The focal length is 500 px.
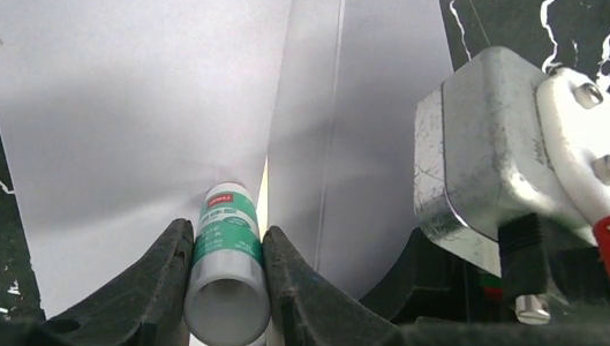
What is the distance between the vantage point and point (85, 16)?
133 mm

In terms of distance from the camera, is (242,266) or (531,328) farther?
(242,266)

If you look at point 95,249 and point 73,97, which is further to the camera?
point 95,249

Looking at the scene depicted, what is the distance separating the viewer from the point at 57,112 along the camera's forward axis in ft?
0.466

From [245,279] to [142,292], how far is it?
0.090 ft

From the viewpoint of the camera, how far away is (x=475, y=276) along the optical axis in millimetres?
144

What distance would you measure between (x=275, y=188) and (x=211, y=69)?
5.3 cm

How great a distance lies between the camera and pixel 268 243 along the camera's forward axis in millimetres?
125

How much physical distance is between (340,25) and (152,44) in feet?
0.205

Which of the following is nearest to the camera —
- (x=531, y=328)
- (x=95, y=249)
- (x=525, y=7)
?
(x=531, y=328)

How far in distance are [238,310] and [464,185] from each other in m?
0.055

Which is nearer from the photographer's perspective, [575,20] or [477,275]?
[477,275]

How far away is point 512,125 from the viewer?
95 millimetres

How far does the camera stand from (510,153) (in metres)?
0.091

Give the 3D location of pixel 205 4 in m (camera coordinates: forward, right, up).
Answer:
(0.146, -0.030, 0.050)

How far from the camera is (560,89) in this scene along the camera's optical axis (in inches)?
4.12

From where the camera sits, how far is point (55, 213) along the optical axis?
15.6 cm

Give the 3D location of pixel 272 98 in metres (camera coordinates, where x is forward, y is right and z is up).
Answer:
(0.169, -0.011, 0.025)

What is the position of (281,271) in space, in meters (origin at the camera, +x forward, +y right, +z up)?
(0.105, -0.005, -0.021)

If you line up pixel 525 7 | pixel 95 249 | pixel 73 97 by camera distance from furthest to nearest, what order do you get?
1. pixel 525 7
2. pixel 95 249
3. pixel 73 97

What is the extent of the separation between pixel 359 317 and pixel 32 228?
0.404ft

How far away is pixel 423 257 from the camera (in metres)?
0.149
